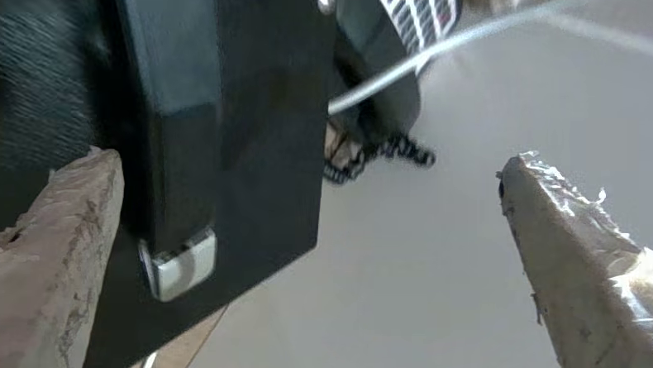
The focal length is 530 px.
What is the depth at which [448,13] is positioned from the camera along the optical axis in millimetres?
480

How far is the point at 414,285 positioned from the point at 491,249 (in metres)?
0.068

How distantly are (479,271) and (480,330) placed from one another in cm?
4.6

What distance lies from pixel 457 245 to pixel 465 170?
6.6cm

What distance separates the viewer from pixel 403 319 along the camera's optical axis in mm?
446

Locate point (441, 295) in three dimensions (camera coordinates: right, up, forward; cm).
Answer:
(9.2, -9.1, 44.1)

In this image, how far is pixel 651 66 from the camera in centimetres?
43.7

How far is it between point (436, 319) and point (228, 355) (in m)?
0.198

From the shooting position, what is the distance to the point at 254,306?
1.654ft

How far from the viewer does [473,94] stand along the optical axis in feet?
1.619

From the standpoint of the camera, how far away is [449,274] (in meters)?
0.445

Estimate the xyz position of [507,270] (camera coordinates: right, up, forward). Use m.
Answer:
(0.140, -0.068, 0.429)

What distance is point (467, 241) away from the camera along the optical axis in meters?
0.449

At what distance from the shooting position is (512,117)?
472 mm
